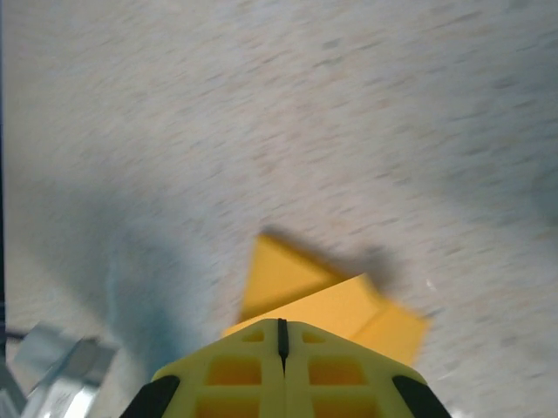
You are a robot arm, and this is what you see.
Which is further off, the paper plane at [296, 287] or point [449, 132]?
The paper plane at [296, 287].

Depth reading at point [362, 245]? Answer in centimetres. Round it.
15 centimetres.

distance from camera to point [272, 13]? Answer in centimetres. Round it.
18 centimetres.

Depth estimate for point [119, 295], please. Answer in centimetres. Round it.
31 centimetres.

